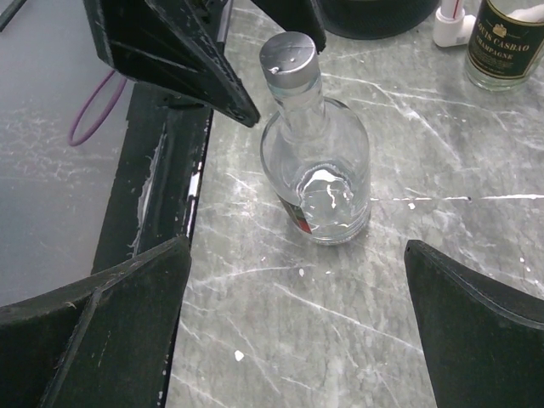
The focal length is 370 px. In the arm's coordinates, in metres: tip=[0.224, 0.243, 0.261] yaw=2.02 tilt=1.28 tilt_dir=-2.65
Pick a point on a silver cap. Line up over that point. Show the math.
Silver cap: pixel (288, 54)
Going straight down, the gripper lands at: (340, 316)
Error right in the image ≈ -0.008 m
Error up in the image ≈ 0.116 m
Image right, in the arm's axes = (cos(yaw), sin(yaw)) = (cos(2.02), sin(2.02)) = (-0.434, 0.901)
Image up, in the arm's axes = (-sin(yaw), cos(yaw)) = (-0.901, -0.434)
Move = error right × image right + error up × image up = -0.008 × (-0.434, 0.901) + 0.116 × (-0.901, -0.434) = (-0.101, -0.058) m
Target = tip + move = (0.224, 0.243) + (-0.101, -0.058) = (0.123, 0.185) m
Length of the move = √((-0.101)² + (-0.058)²) = 0.116 m
Lined up to begin with (within 0.02 m)? 0.116 ≥ 0.02, so no
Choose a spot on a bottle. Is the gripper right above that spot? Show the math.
Bottle: pixel (314, 144)
Going straight down, the gripper lands at: (340, 316)
Error right in the image ≈ -0.003 m
Error up in the image ≈ 0.097 m
Image right, in the arm's axes = (cos(yaw), sin(yaw)) = (cos(2.02), sin(2.02)) = (-0.434, 0.901)
Image up, in the arm's axes = (-sin(yaw), cos(yaw)) = (-0.901, -0.434)
Move = error right × image right + error up × image up = -0.003 × (-0.434, 0.901) + 0.097 × (-0.901, -0.434) = (-0.086, -0.045) m
Target = tip + move = (0.224, 0.243) + (-0.086, -0.045) = (0.138, 0.198) m
Length of the move = √((-0.086)² + (-0.045)²) = 0.097 m
Lined up (within 0.02 m)? 0.097 ≥ 0.02, so no
